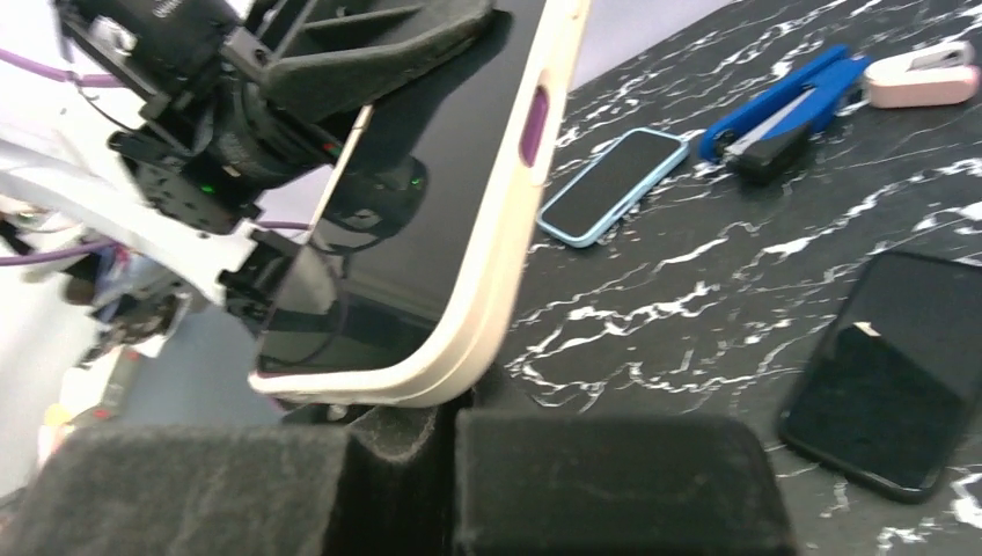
L/R offset to the phone at x=612, y=184 from the tips? [inches]
5.0 to the right
The gripper tips — how far from the light blue case at x=673, y=161? [inches] Leave out the unit.
15.4
After going 5.2 in forward, am I still short of the phone at x=612, y=184? Yes or no?
Yes.
